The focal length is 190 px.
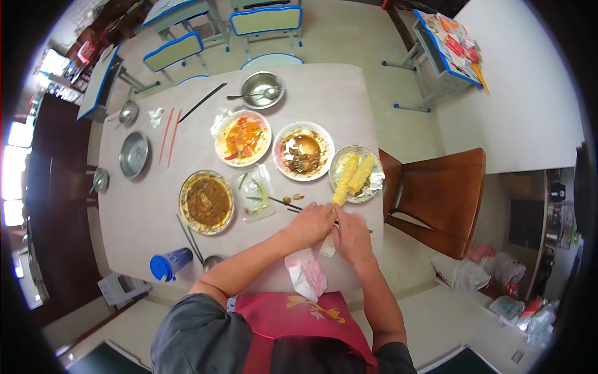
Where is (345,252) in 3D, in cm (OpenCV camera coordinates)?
(10.3, 13.8, 40.4)

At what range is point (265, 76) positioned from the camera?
1.907 feet

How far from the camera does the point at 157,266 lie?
1.413 feet

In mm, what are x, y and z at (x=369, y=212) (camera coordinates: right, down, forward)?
(235, 74, 612)

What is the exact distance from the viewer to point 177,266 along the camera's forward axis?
1.605 ft

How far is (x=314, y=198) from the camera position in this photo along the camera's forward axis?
2.038 ft

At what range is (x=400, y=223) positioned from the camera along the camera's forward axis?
2.715ft

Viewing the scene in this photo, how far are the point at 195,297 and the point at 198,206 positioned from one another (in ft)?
1.322

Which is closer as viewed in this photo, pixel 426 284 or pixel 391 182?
pixel 391 182

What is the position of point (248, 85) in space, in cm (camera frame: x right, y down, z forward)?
(-17.4, -36.4, 57.7)

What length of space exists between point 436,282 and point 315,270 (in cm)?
159.0

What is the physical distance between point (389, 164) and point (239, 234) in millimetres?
886

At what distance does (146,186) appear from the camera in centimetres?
60.6

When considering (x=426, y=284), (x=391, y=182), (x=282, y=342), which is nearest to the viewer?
(x=282, y=342)

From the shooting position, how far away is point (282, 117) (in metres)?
0.613

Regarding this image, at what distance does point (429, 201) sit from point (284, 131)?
685mm

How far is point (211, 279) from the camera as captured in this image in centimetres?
35.0

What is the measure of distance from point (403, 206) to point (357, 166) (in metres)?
0.450

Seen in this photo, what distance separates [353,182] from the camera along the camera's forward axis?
530 mm

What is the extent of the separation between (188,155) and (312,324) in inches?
26.51

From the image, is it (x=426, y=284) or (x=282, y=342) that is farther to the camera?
(x=426, y=284)

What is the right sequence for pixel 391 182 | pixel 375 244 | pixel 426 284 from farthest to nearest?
1. pixel 426 284
2. pixel 391 182
3. pixel 375 244
